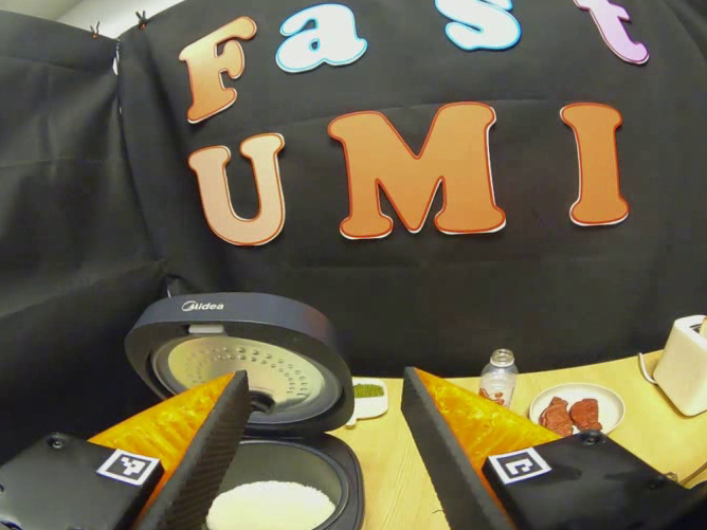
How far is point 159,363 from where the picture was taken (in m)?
0.29

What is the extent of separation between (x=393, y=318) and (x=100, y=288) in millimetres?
794

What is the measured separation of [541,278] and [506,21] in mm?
661

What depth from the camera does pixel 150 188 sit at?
37.31 inches

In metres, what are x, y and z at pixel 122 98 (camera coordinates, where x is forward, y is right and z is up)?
(0.865, -0.822, 0.672)

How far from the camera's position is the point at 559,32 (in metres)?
0.48

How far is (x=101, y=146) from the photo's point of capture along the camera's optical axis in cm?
79.6

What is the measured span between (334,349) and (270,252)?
645mm

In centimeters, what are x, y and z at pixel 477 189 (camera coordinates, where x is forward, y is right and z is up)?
(64.5, 25.8, 16.9)

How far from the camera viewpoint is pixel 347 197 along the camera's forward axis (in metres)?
0.74

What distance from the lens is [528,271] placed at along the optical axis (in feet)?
2.18

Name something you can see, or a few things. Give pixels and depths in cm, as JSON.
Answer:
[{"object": "rice cooker", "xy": [278, 490], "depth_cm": 36.8}]

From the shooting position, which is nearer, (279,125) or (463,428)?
(463,428)

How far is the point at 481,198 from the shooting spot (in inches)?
25.52

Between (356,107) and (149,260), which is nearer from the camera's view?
(356,107)

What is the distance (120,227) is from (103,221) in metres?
0.07

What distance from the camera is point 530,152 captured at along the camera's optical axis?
597 mm

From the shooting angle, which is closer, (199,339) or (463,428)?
(463,428)
